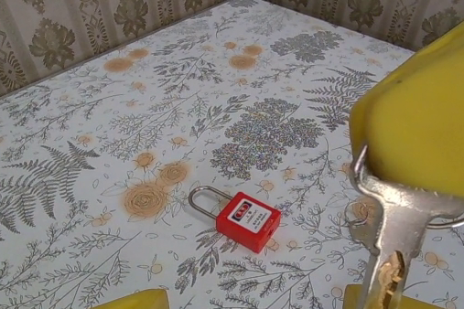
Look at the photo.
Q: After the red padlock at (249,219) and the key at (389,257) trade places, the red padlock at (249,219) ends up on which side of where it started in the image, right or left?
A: Right.
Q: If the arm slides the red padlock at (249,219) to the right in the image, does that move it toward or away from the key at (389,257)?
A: Toward.
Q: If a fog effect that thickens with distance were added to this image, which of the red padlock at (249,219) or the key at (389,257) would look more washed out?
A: The red padlock.
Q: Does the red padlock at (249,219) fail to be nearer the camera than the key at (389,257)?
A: Yes.
